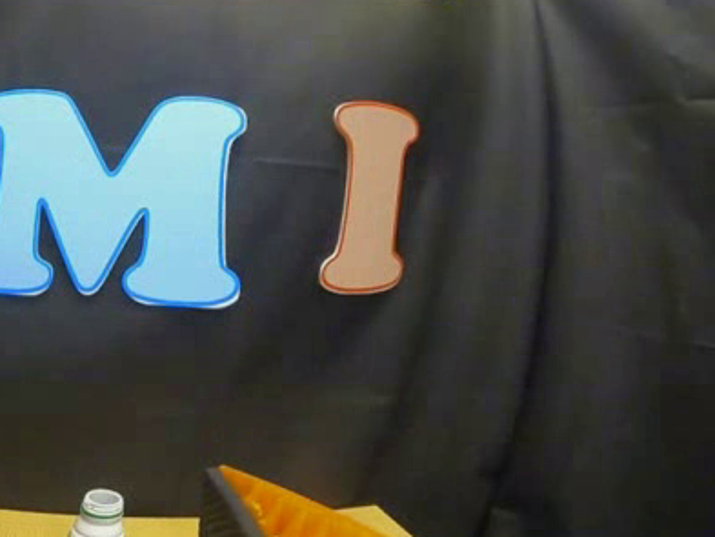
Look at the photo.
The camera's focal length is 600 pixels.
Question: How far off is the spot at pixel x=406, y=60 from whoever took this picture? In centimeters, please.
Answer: It's 87.1 cm away.

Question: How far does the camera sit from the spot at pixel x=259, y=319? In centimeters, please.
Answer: Looks like 78.6 cm.

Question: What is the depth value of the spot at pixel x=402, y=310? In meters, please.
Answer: Estimated at 0.876 m.

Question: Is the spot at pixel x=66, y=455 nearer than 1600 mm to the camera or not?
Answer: Yes

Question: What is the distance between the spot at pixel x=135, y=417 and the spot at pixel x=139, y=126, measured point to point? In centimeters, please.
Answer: It's about 44.0 cm.

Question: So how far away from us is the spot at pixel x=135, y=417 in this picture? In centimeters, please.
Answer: Maybe 72.6 cm.

